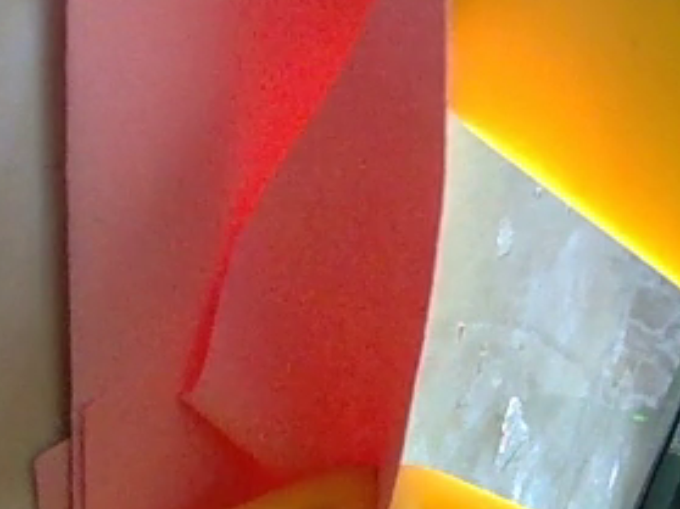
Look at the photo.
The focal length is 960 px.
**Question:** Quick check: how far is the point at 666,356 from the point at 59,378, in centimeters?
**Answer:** Approx. 30.5 centimeters

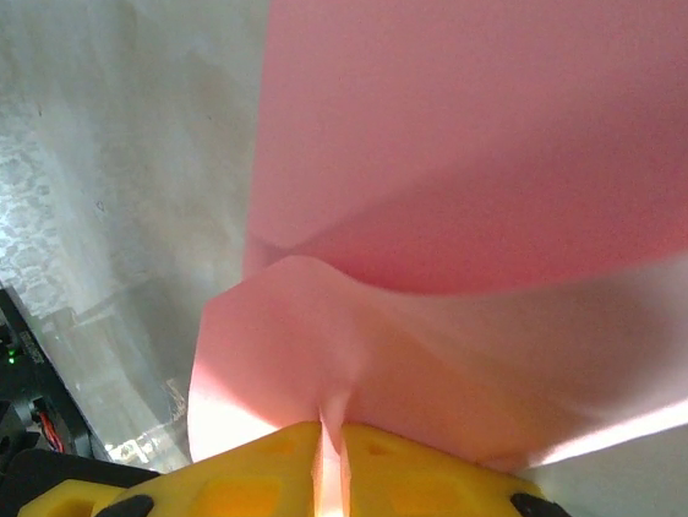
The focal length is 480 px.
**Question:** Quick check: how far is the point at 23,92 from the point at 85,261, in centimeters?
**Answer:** Approx. 7.5 centimeters

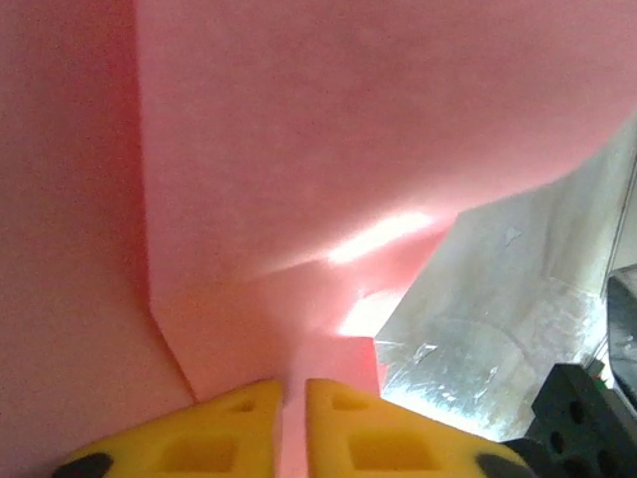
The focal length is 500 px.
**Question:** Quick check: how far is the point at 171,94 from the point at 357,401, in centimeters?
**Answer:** Approx. 5.6 centimeters

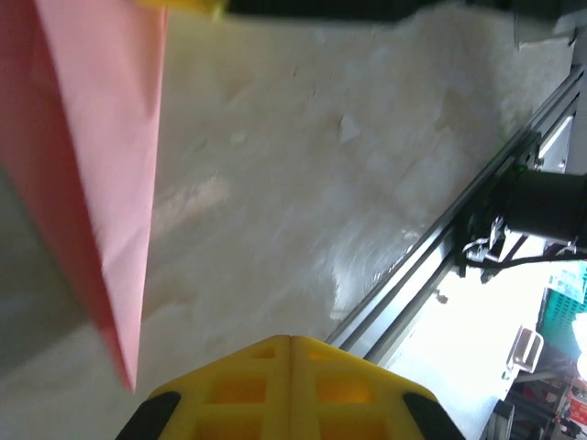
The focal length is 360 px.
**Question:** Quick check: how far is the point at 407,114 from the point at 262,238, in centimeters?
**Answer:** Approx. 11.7 centimeters

